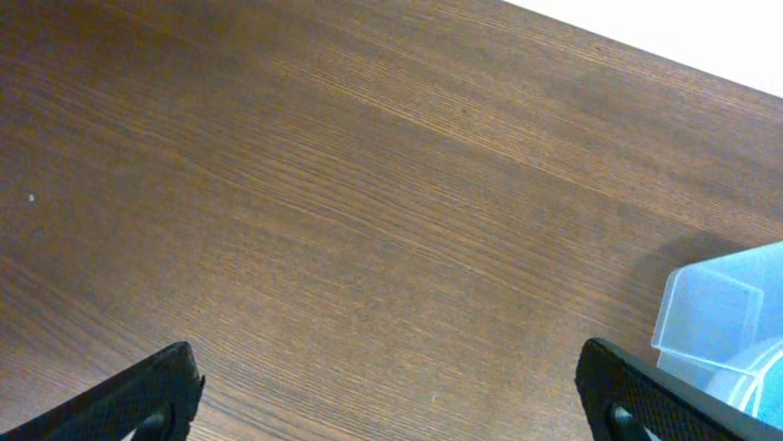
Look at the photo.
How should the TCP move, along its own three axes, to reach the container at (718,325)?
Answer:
0.253 m right, 0.135 m down, 0.169 m forward
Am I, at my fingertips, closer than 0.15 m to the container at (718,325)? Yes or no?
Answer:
no
